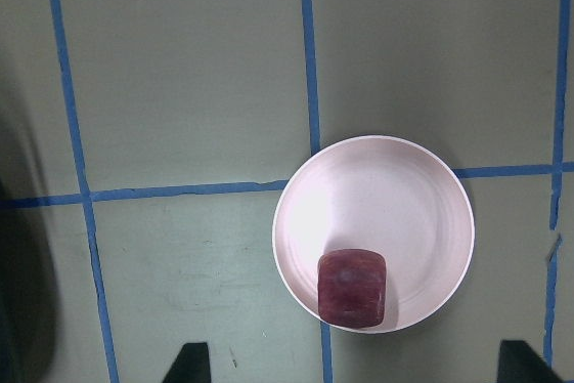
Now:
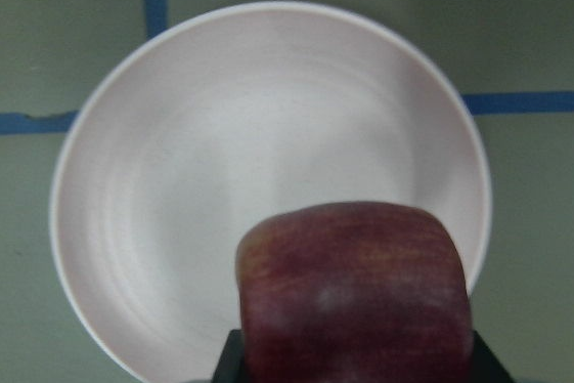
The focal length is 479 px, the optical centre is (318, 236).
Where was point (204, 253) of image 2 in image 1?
[332, 248]
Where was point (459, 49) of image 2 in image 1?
[456, 148]
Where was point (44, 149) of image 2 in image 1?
[263, 198]
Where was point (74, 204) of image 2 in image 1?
[279, 222]
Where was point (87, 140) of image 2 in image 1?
[288, 193]
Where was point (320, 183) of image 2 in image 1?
[390, 213]
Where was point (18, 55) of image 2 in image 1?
[256, 158]
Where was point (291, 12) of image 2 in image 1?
[377, 137]
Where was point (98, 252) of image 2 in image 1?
[285, 246]
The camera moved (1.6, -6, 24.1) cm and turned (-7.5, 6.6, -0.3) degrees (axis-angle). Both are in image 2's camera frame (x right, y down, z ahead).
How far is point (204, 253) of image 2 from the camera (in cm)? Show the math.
Same point in image 1: (332, 248)
Lens distortion: small
Corrected for the turn = (332, 248) rotated by (7.5, -6.6, 0.3) degrees = (277, 185)
Disparity in x = 277 - 204 = 73 px
Pixels from centre = 277 - 318 = -41 px
Depth = (focal length * move right - pixels from centre * move ahead) / disparity = (479 * 1.6 - (-41) * 24.1) / 73 = (766.4 - (-988.1)) / 73 = 1754.5 / 73 = 24.0 cm
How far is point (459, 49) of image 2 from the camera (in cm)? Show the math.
Same point in image 1: (456, 148)
Lens distortion: small
Corrected for the turn = (456, 148) rotated by (7.5, -6.6, 0.3) degrees = (402, 85)
Disparity in x = 402 - 459 = -57 px
Pixels from centre = 402 - 318 = 84 px
Depth = (focal length * move right - pixels from centre * move ahead) / disparity = (479 * 1.6 - 84 * 24.1) / (-57) = (766.4 - 2024.4) / (-57) = -1258 / (-57) = 22.1 cm
